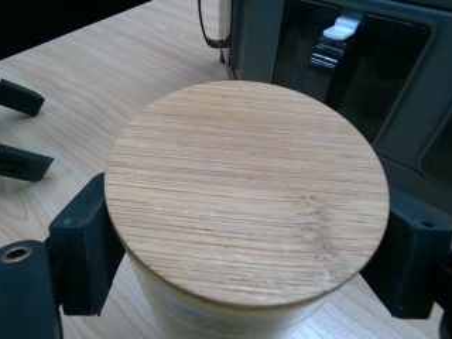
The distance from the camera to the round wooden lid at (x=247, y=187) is 61 millimeters.
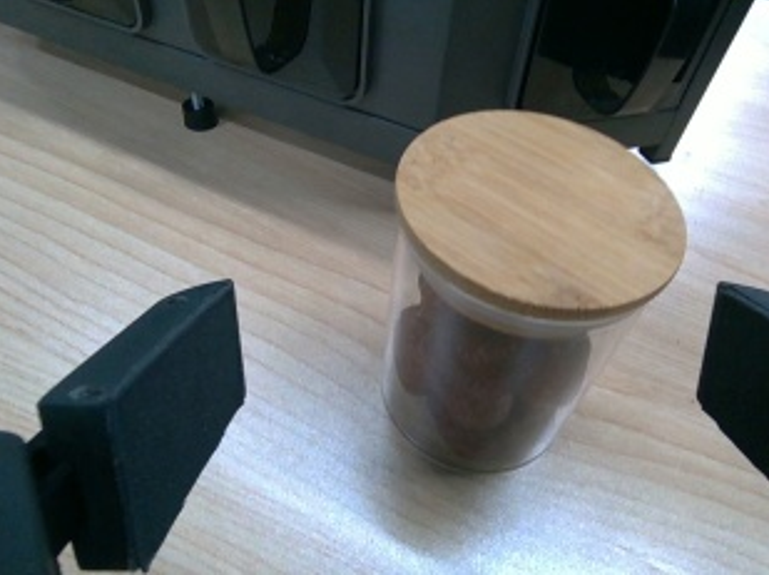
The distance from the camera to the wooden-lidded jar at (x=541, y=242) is 114 millimeters.
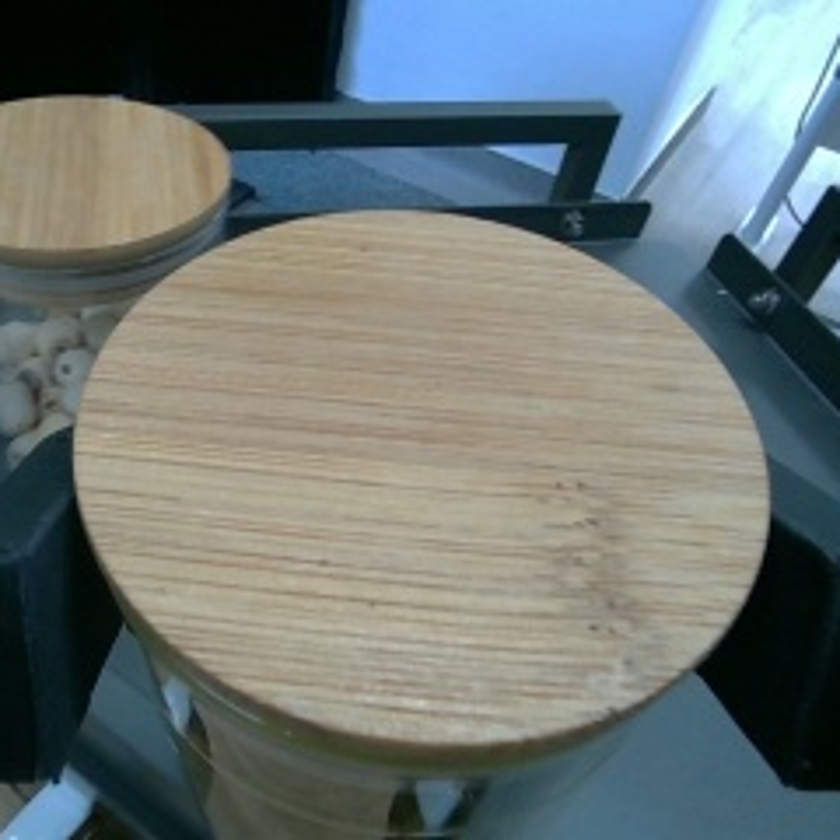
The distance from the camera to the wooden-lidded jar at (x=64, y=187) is 153 millimeters.
